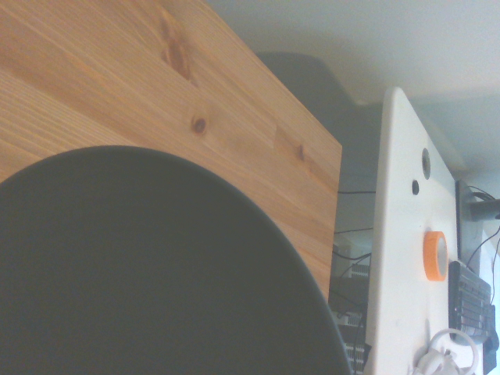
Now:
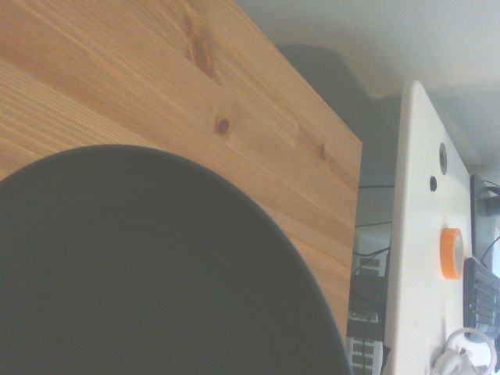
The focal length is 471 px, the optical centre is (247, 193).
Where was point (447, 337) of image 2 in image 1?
[431, 338]
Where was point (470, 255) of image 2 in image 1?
[456, 259]
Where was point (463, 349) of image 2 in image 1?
[448, 351]
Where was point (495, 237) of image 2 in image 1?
[482, 241]
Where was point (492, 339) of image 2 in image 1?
[479, 343]
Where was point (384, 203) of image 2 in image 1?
[374, 209]
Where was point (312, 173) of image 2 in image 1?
[291, 174]
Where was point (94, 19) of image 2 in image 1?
[71, 22]
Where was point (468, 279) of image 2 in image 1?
[453, 282]
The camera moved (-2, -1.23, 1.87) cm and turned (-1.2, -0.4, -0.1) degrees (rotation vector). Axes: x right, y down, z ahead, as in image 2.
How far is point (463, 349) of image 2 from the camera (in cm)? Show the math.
Match in image 1: (448, 351)
Lens distortion: small
Corrected for the turn = (448, 351) rotated by (1.2, 0.4, 0.1) degrees = (450, 341)
Parallax in x = 450 - 463 = -13 px
Pixels from centre = 450 - 247 = 203 px
Depth = (focal length · move right - pixels from centre · move ahead) / parallax = (471 · (-2) - 203 · 1.87) / (-13) = (-942 - 379.61) / (-13) = -1321.61 / (-13) = 101.7 cm
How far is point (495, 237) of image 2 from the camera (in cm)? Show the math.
Match in image 1: (482, 241)
Lens distortion: small
Corrected for the turn = (482, 241) rotated by (1.2, 0.4, 0.1) degrees = (486, 232)
Parallax in x = 486 - 495 = -9 px, too small to triangulate
Estimated depth ≈ 144.3 cm
